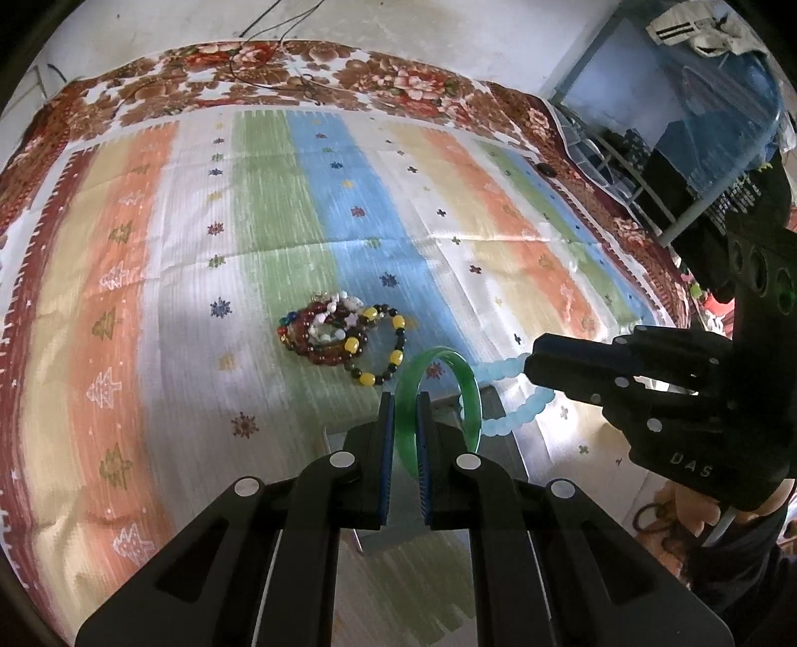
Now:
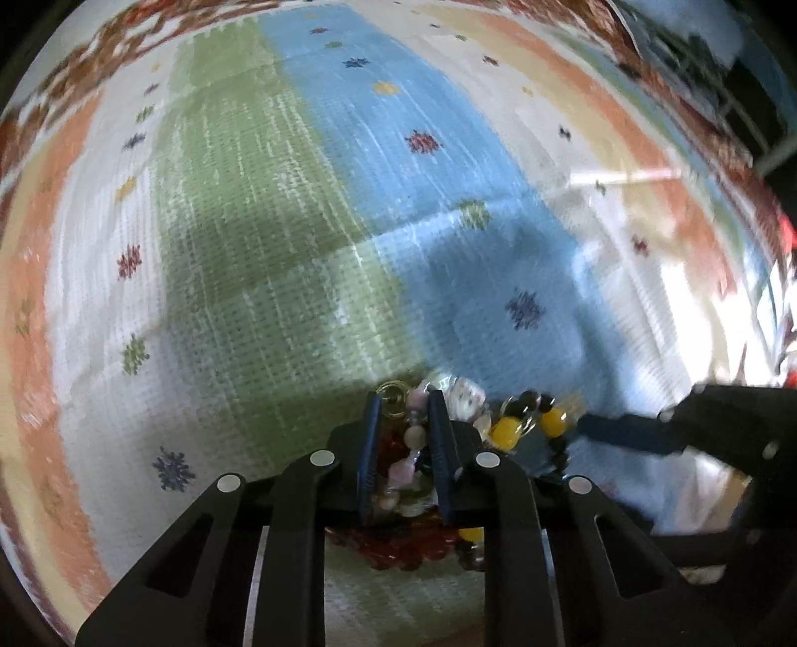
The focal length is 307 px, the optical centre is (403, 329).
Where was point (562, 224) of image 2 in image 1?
[418, 252]
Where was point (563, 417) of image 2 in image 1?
[401, 319]
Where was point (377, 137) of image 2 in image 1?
[338, 207]
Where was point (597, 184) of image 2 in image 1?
[454, 238]
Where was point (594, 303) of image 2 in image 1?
[429, 284]
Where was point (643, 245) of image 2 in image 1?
[478, 269]
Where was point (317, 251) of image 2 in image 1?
[306, 243]
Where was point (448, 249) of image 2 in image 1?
[358, 253]
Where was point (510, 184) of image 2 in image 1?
[396, 234]
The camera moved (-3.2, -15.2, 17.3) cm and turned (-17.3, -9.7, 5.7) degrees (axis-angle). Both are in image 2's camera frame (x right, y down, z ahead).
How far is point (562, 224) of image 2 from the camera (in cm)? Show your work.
In image 1: (418, 252)
Lens distortion: too large to triangulate
Depth by eye ≈ 16.5 cm
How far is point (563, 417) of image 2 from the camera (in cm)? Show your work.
In image 1: (401, 319)
Lens distortion: too large to triangulate
Depth by eye ≈ 13.0 cm
